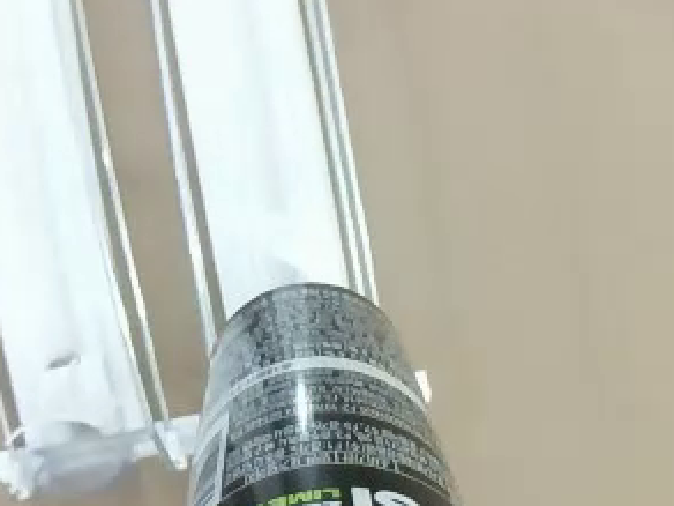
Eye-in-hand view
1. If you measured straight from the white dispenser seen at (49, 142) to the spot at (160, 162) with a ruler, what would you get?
5.9 centimeters
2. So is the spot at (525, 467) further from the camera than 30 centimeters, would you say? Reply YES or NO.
YES
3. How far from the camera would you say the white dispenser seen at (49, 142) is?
41.0 centimeters
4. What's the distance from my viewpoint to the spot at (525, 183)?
44.6 centimeters
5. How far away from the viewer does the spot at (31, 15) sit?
40.8 centimeters
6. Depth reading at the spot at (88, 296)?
41.2 centimeters
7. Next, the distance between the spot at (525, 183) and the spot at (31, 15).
27.6 centimeters
